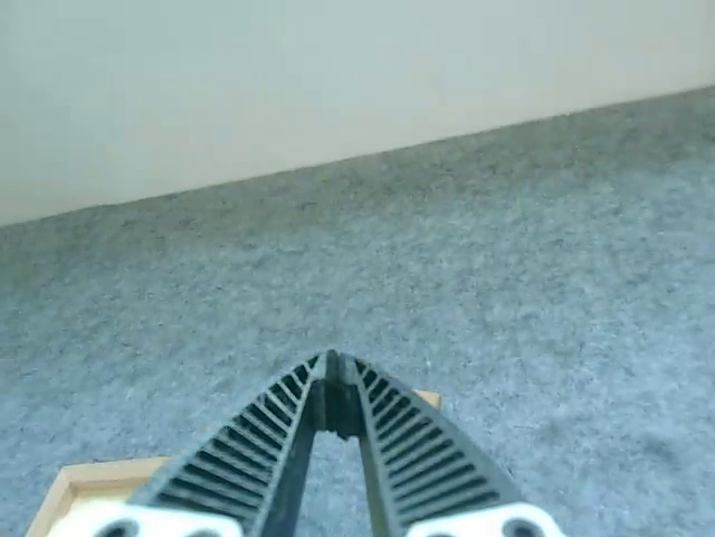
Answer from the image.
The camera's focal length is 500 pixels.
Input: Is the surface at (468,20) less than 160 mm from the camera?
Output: no
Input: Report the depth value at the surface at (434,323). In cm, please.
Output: 27.0
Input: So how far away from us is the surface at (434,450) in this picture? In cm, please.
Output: 9.2
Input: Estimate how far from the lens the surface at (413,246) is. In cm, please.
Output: 32.7
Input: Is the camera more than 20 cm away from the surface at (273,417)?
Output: no
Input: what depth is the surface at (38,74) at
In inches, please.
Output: 16.7
